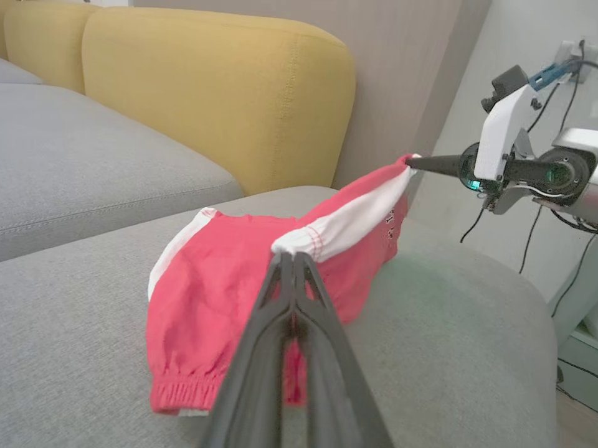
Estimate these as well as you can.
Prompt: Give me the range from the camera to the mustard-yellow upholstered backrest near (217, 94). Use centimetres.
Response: 76.2

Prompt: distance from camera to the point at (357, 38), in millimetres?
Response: 844

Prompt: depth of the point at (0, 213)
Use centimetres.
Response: 39.1

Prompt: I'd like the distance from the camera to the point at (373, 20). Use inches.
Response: 31.9

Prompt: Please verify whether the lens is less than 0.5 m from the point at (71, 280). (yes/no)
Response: yes

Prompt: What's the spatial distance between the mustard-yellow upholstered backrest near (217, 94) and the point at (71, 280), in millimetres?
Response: 621

